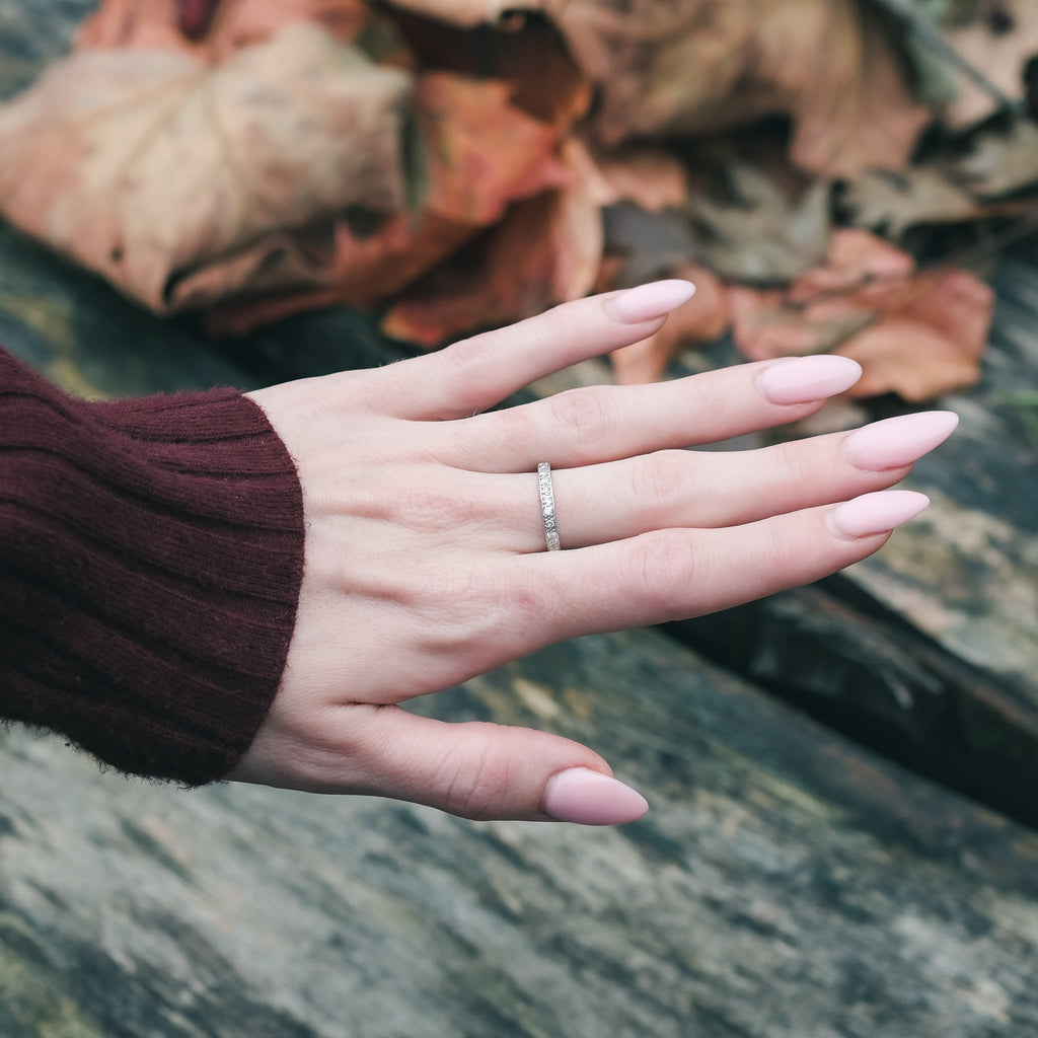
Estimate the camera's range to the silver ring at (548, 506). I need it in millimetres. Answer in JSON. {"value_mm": 296}
